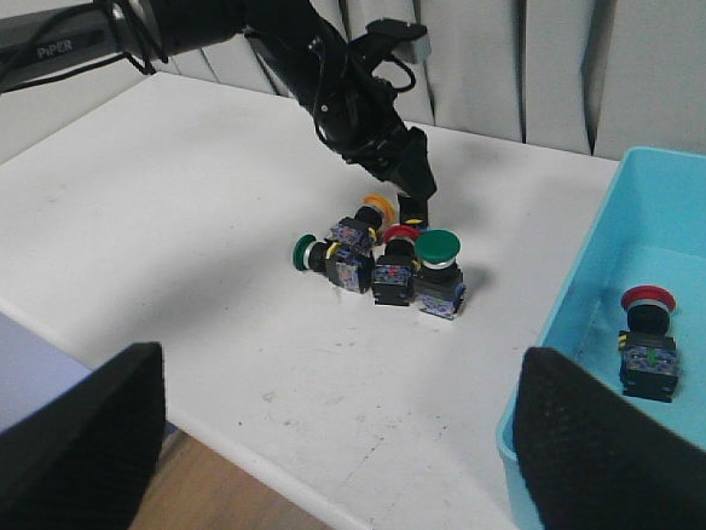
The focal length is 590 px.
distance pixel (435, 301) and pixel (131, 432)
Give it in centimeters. Around 43.8 centimeters.
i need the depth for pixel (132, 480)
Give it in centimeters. Estimated at 10.1 centimeters.
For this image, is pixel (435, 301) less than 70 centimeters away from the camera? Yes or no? yes
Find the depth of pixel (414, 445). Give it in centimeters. It's roughly 45.2 centimeters from the lens.
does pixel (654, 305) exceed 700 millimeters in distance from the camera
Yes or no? no
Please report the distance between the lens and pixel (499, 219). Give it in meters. 0.618 meters, roughly.
